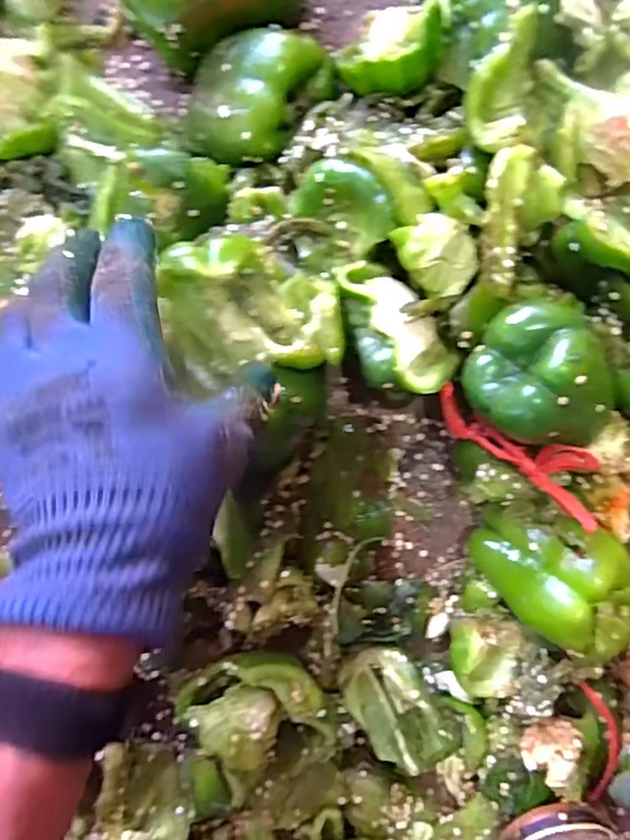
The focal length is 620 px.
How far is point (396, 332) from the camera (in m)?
0.314
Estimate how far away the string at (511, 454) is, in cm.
32.6
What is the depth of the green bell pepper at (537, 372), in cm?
30.9
